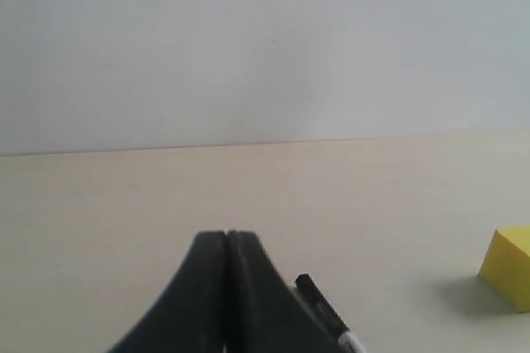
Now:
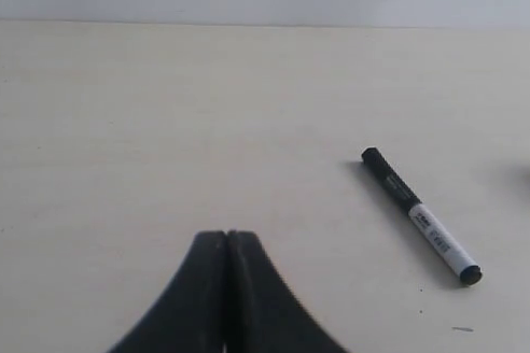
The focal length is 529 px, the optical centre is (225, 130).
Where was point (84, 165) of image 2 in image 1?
[30, 314]
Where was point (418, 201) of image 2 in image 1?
[346, 329]
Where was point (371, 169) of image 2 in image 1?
[303, 295]
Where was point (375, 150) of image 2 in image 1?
[307, 276]
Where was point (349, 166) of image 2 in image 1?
hidden
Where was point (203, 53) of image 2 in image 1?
[149, 179]
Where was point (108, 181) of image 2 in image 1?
[53, 330]
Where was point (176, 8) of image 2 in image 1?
[123, 135]
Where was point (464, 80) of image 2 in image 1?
[390, 191]
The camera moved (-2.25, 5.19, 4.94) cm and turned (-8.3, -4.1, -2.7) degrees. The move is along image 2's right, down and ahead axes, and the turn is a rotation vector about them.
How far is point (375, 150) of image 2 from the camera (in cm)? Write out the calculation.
Match in image 1: (307, 276)
Lens distortion: small
With the camera's turn undone = (307, 276) rotated by (8.3, 4.1, 2.7) degrees = (338, 202)
Parallax in y = 202 - 150 = 52 px
Pixels from centre = 202 - 130 = 72 px
Depth = (focal length * move down - pixels from centre * move ahead) / parallax = (529 * 5.19 - 72 * 4.94) / 52 = (2745.51 - 355.68) / 52 = 2389.83 / 52 = 46.0 cm
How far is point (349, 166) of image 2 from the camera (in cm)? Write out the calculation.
Match in image 1: hidden, so can't triangulate
Estimated depth ≈ 46.8 cm
